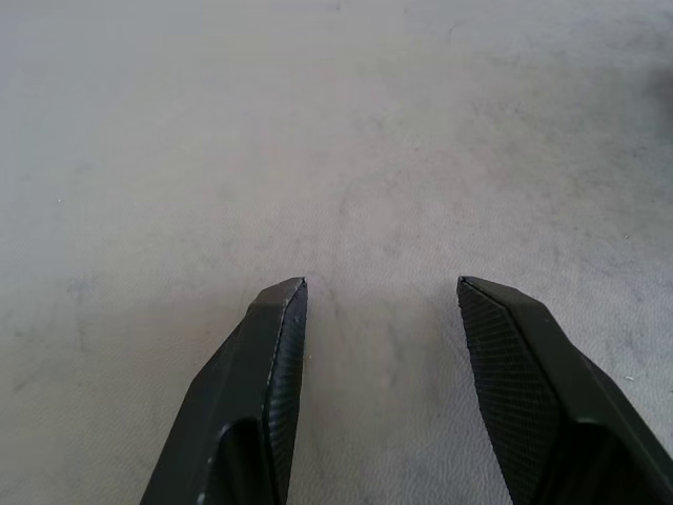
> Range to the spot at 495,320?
approx. 8.3 cm
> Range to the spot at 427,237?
approx. 10.5 cm
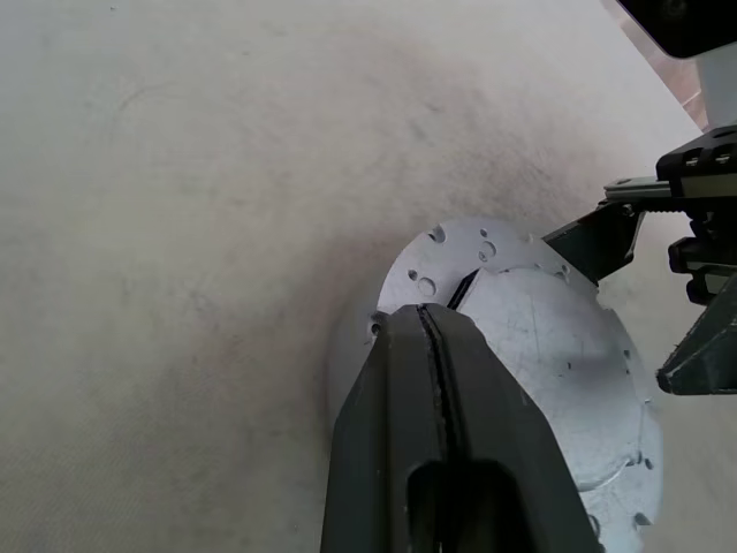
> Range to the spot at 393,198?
approx. 14.4 cm
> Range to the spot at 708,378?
approx. 10.1 cm
